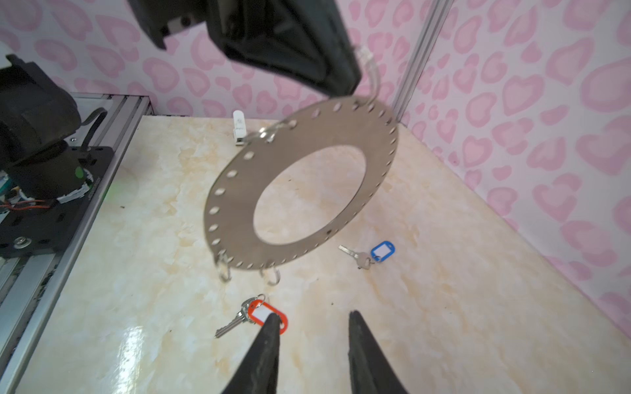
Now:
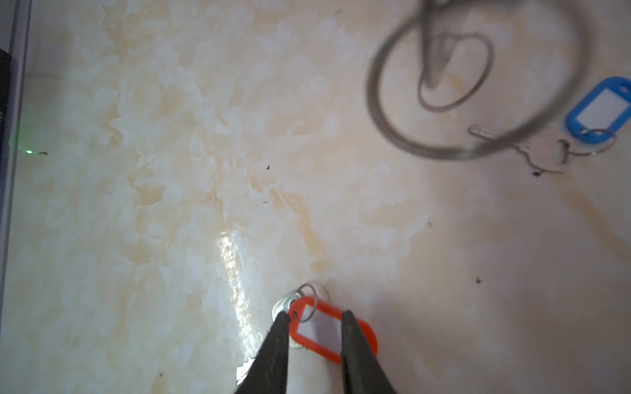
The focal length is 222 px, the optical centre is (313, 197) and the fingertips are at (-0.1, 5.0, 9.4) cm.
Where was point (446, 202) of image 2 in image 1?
[325, 272]
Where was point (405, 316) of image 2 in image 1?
[301, 313]
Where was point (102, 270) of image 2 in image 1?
[145, 274]
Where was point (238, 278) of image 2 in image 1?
[226, 289]
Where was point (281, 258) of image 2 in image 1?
[250, 283]
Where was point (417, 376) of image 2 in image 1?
[302, 339]
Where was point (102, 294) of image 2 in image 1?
[142, 286]
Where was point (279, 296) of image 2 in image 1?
[246, 299]
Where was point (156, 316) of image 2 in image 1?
[175, 301]
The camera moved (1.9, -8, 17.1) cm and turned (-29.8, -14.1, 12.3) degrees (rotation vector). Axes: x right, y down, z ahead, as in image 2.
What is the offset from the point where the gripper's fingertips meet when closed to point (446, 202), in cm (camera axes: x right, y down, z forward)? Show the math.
Same point in image 1: (325, 272)
Lens distortion: small
With the camera's turn undone = (325, 272) rotated by (29.8, 14.1, -12.3) degrees = (385, 144)
Shift in x = 385 - 446 = -61 px
Pixels from centre = 385 - 313 = 72 px
Depth = (focal length * move right - pixels from centre * move ahead) / shift = (222 * 1.9 - 72 * 17.1) / (-61) = (421.8 - 1231.2) / (-61) = -809.4 / (-61) = 13.3 cm
Right of the camera = (x - centre x) * depth / focal length = (446 - 313) * 13.3 / 222 = 8.0 cm
Down from the camera = (y - centre y) * depth / focal length = (202 - 197) * 13.3 / 222 = 0.3 cm
From the fingertips = (right, down, depth) - fingertips = (8.0, 0.3, 13.3) - (-0.1, 5.0, 9.4) = (8.1, -4.7, 3.9) cm
Between the fingers? no
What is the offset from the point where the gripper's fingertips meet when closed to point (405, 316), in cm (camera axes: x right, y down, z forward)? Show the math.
Same point in image 1: (301, 313)
Lens distortion: small
With the camera's turn undone = (301, 313) rotated by (29.8, 14.1, -12.3) degrees = (366, 184)
Shift in y = 184 - 316 = -132 px
Pixels from centre = 184 - 197 = -13 px
Depth = (focal length * move down - pixels from centre * move ahead) / shift = (222 * (-8) - (-13) * 17.1) / (-132) = (-1776 - (-222.3)) / (-132) = -1553.7 / (-132) = 11.8 cm
Right of the camera ≈ 4.9 cm
Down from the camera ≈ 5.9 cm
From the fingertips = (right, down, depth) - fingertips = (4.9, 5.9, 11.8) - (-0.1, 5.0, 9.4) = (5.0, 0.9, 2.4) cm
Between the fingers? no
